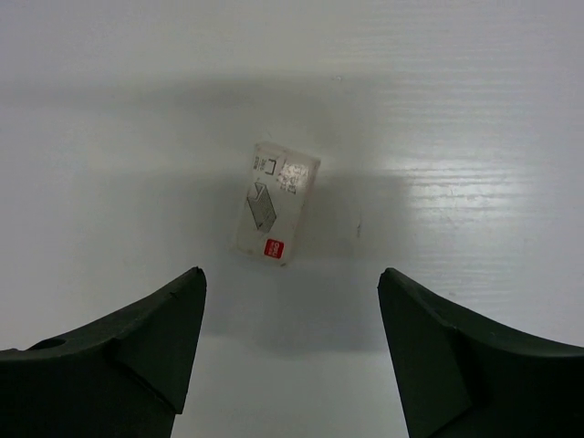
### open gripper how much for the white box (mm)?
28 mm

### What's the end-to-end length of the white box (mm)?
54 mm

